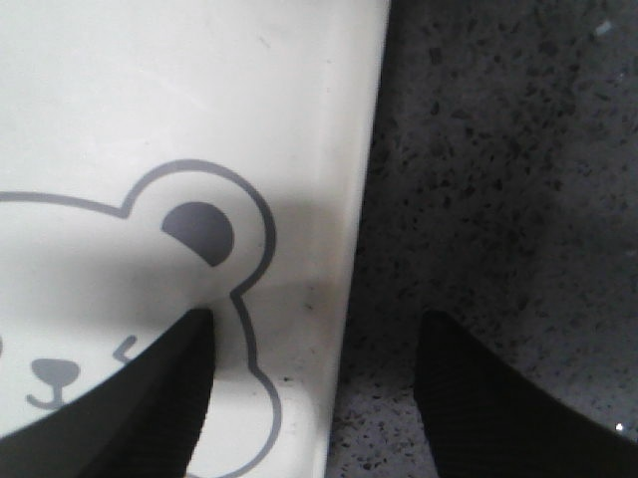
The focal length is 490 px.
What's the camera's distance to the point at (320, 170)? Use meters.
Around 0.111 meters.
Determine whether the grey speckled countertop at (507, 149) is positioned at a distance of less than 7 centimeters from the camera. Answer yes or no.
no
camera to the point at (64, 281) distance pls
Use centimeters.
It's about 12.2 centimeters away.
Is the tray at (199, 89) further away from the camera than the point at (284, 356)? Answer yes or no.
no
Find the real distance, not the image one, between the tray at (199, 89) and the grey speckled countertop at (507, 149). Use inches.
About 2.8 inches apart.
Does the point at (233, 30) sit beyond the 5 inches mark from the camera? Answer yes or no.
no
